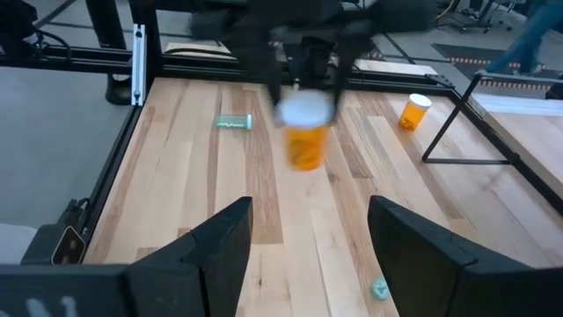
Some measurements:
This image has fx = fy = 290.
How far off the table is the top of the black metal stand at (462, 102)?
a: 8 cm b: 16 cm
b

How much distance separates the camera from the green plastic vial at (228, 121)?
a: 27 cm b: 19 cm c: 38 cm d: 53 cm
d

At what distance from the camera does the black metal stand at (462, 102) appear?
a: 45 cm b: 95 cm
a

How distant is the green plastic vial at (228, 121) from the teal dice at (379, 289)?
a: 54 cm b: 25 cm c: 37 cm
c

